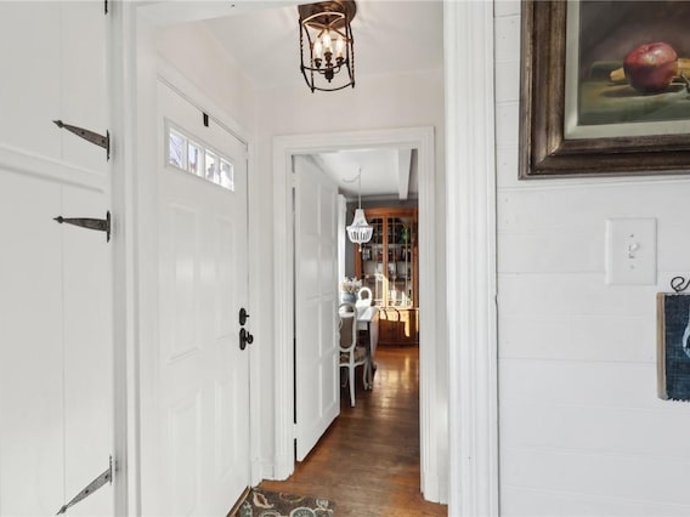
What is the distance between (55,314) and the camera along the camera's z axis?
84cm

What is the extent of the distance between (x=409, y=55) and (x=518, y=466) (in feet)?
6.21

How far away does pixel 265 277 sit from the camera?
229cm

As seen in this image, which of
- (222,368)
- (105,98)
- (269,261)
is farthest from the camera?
(269,261)

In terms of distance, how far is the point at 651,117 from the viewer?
687 mm

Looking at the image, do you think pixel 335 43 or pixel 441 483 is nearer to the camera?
pixel 335 43

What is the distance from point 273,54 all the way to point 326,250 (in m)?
1.46

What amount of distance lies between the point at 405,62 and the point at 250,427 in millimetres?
2237

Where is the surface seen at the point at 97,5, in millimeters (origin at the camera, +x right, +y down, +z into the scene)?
(-650, -666, 980)

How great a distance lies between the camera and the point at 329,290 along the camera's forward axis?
3.08 m

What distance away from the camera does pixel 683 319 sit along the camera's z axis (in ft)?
2.28

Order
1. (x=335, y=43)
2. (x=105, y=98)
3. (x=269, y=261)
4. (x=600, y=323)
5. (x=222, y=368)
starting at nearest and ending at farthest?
(x=600, y=323) → (x=105, y=98) → (x=335, y=43) → (x=222, y=368) → (x=269, y=261)

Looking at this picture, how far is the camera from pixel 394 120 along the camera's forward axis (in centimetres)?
218

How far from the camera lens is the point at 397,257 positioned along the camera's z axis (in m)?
6.25

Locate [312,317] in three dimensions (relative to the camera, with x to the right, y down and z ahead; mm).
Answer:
(-227, 411, 2658)

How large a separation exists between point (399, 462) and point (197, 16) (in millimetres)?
2627

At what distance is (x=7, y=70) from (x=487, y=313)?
1065mm

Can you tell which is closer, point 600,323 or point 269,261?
point 600,323

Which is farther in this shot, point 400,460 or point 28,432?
point 400,460

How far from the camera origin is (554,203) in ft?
2.44

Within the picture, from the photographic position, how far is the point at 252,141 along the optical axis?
88.0 inches

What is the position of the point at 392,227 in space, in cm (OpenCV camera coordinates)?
(77, -50, 619)

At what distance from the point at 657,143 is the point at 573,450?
1.90ft
